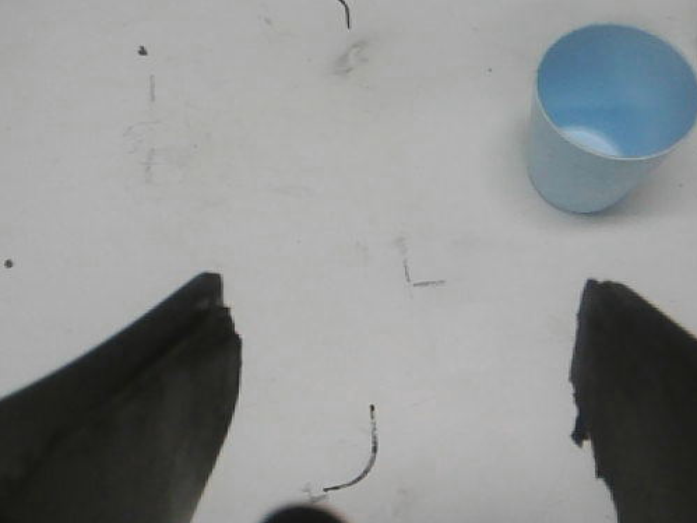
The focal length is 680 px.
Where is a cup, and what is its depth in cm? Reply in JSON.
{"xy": [616, 91], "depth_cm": 36.8}
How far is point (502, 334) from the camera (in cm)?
34.3
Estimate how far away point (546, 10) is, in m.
0.439
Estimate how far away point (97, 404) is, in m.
0.075
